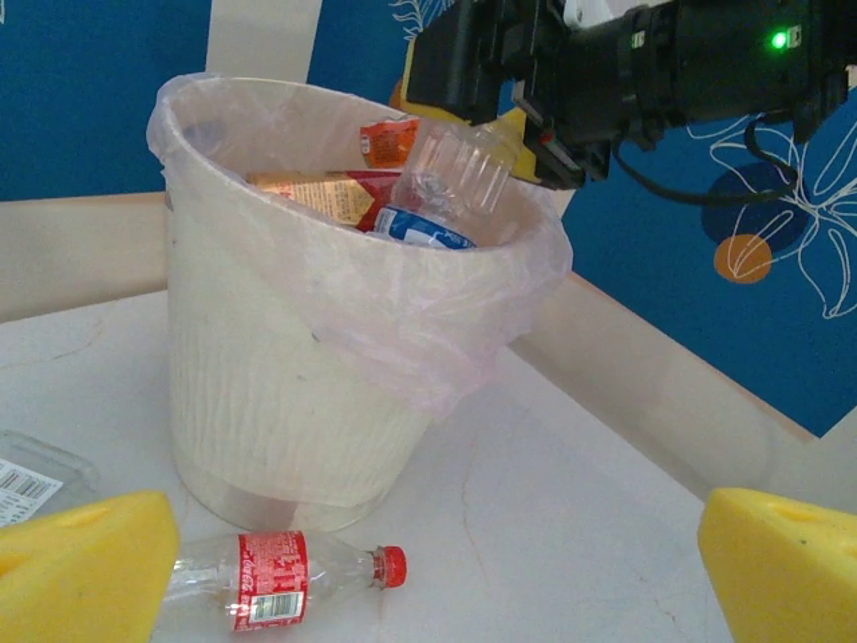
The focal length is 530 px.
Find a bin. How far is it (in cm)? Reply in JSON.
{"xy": [326, 338], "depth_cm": 28.4}
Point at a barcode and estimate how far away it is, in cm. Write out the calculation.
Location: (277, 606)
Opposite edges: (251, 610), (301, 604)
Apparent size = sqrt((301 - 251)**2 + (610 - 604)**2) = 50 px
Physical size ~ 3.3 cm
Distance from the camera = focal length * physical size / apparent size = 530 * 3.3 / 50 = 35.0 cm
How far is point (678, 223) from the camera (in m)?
0.66
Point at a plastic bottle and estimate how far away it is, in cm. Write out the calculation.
Location: (447, 188)
Opposite edges: (407, 162), (498, 200)
Apparent size = sqrt((498 - 407)**2 + (200 - 162)**2) = 99 px
Physical size ~ 6.6 cm
Distance from the camera = focal length * physical size / apparent size = 530 * 6.6 / 99 = 35.3 cm
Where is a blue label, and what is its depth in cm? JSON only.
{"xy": [399, 224], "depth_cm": 31.7}
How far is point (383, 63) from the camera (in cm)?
67.8
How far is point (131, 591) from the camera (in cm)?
8.1
